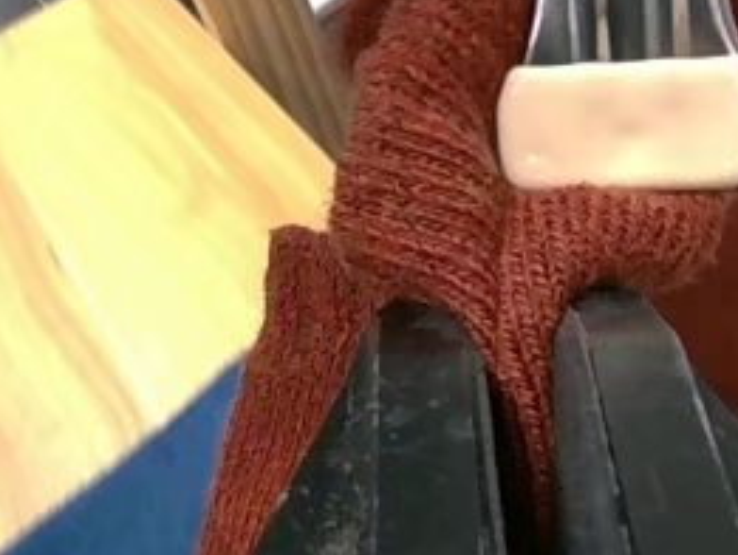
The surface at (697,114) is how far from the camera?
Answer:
96 millimeters
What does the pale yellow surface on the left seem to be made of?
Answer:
Wood
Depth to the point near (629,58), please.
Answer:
97 millimeters
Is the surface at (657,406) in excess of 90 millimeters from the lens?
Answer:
no
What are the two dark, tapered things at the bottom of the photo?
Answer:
The gripper's fingers
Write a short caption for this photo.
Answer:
Gripper holding reddish-brown knitwear
